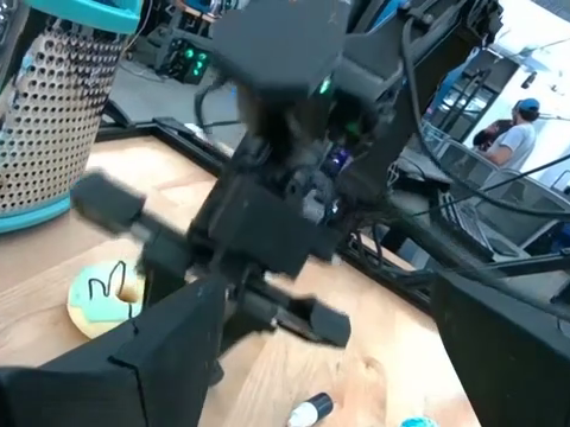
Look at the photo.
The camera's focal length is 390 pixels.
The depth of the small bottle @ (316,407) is 325 mm.
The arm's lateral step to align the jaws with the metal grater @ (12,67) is 190 mm left.
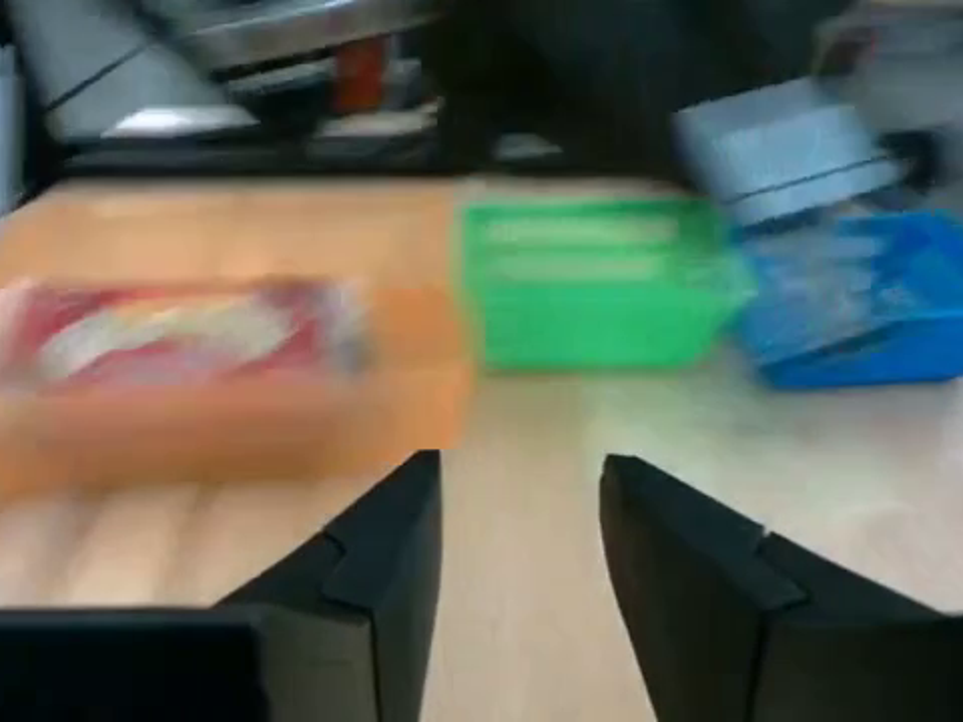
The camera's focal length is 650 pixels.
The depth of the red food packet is 330 mm.
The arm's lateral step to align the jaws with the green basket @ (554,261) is 54 mm right.
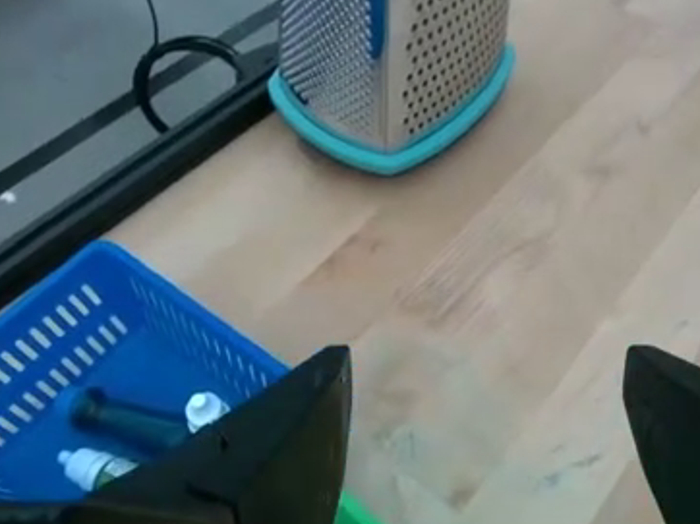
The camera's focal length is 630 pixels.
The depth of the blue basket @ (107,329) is 307 mm.
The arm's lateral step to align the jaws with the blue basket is 169 mm left.
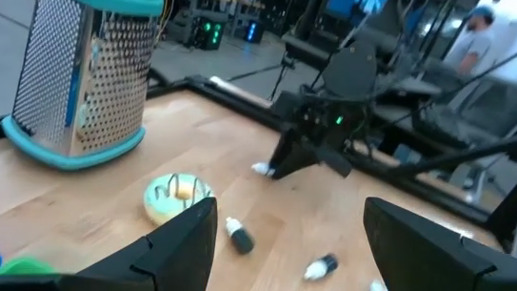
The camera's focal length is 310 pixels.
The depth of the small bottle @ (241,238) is 349 mm.
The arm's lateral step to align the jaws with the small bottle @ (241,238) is 34 mm left.
